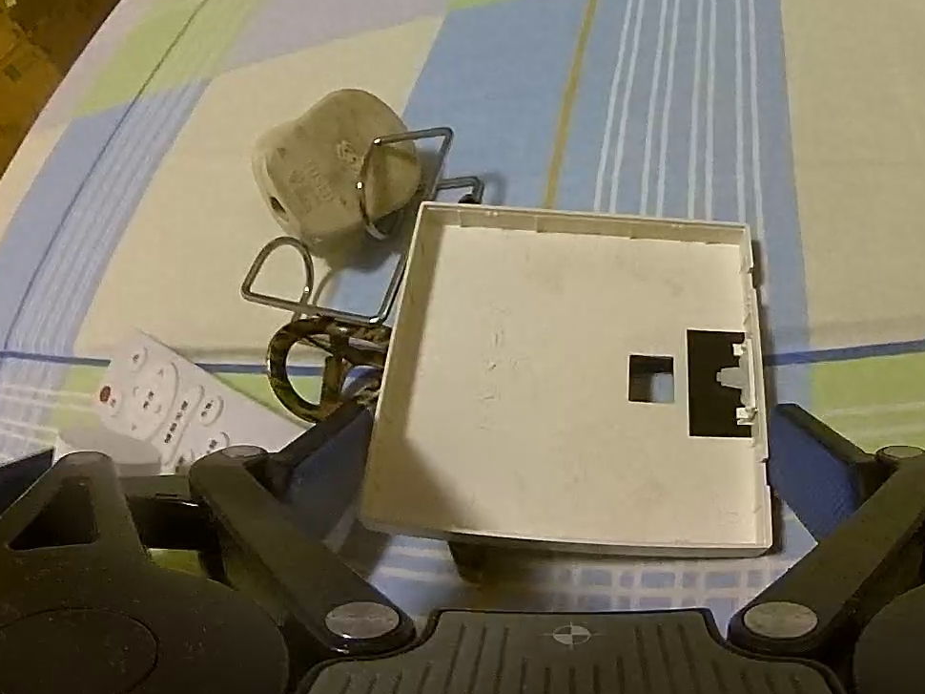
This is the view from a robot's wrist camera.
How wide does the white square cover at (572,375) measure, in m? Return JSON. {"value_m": 0.086}
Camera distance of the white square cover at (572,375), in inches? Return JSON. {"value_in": 6.5}
